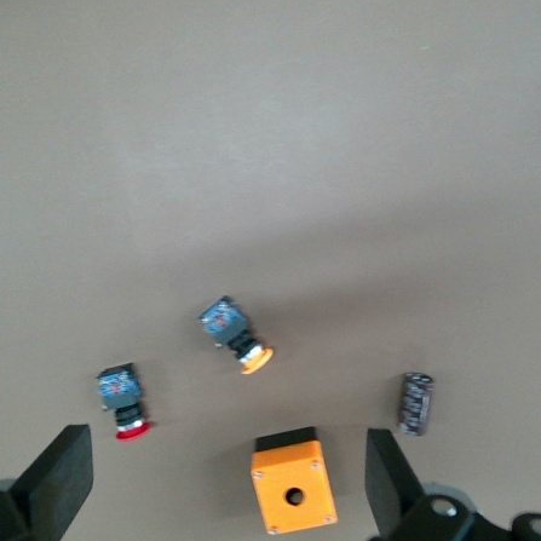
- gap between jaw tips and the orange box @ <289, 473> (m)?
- It measures 0.346 m.
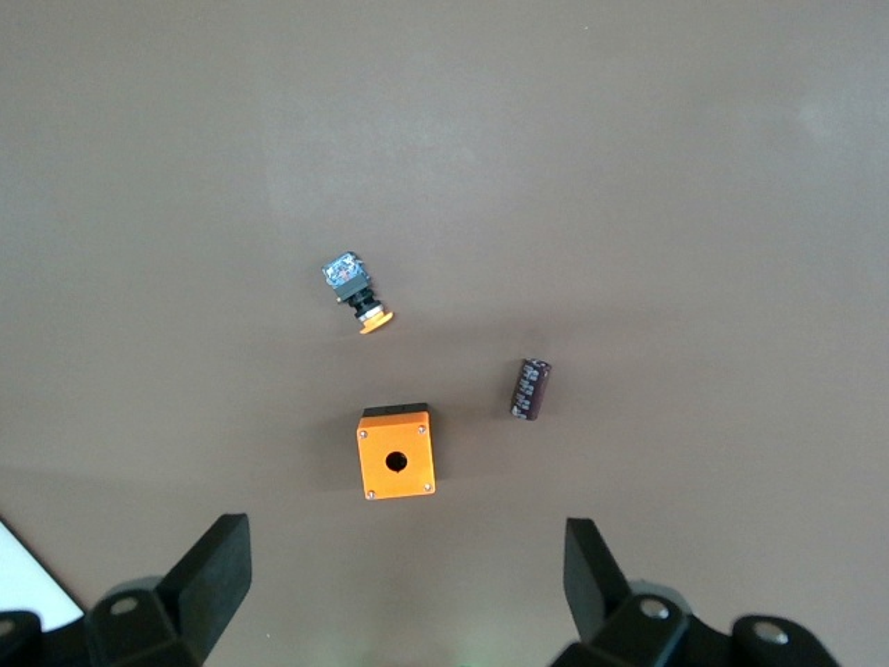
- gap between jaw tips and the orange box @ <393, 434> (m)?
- It measures 0.376 m.
